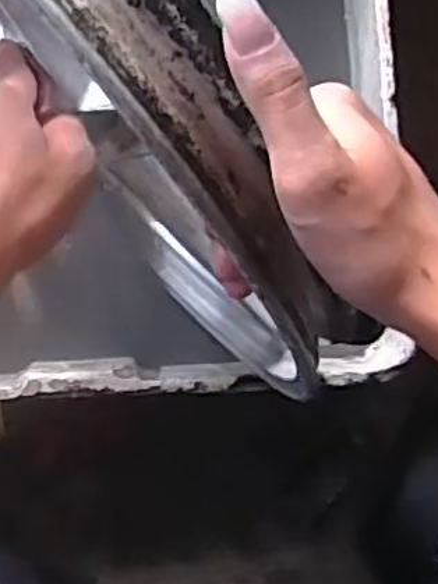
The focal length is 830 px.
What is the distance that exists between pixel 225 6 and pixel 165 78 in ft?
0.11

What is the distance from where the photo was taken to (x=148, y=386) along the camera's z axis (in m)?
0.60

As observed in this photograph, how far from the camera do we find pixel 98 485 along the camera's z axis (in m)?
0.73

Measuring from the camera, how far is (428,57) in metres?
0.73

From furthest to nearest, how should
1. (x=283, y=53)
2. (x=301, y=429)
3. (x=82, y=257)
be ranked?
(x=301, y=429) > (x=82, y=257) > (x=283, y=53)

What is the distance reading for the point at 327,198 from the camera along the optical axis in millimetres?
275

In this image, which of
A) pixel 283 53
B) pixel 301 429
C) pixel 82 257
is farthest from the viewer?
pixel 301 429

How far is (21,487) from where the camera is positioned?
2.288ft

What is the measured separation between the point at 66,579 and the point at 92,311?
226 millimetres

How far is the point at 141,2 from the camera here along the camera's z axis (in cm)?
27.8

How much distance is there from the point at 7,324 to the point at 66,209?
320 mm

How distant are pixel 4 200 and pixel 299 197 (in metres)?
0.12

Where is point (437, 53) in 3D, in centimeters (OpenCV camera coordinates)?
(18.9, -20.8, 72.7)

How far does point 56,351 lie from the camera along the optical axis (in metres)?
0.66

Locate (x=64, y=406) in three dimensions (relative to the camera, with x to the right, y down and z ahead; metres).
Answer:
(-0.133, 0.098, 0.719)

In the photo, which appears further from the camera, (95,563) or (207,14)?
(95,563)

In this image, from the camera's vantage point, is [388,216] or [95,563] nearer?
[388,216]

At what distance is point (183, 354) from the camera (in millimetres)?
652

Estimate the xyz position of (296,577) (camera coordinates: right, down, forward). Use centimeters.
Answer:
(6.2, 23.4, 72.5)

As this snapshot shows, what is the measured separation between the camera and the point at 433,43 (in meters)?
0.73

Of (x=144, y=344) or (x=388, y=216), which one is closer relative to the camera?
(x=388, y=216)

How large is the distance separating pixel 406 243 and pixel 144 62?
0.356ft

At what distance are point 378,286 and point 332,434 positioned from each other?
18.45 inches
